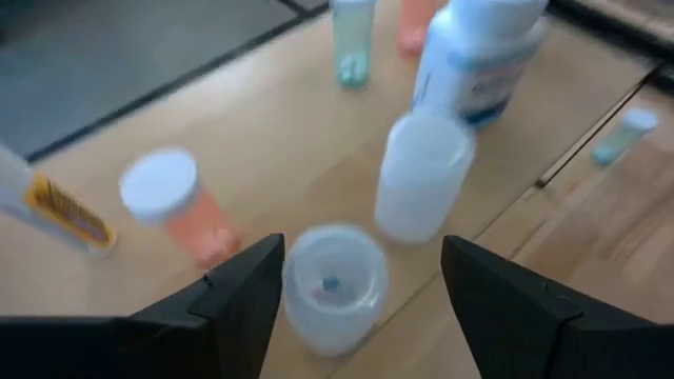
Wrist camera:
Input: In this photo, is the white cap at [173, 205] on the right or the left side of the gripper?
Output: Left.
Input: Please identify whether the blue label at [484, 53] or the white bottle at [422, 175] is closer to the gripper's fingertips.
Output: The white bottle.
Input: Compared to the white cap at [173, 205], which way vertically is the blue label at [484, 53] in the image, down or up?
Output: Up.
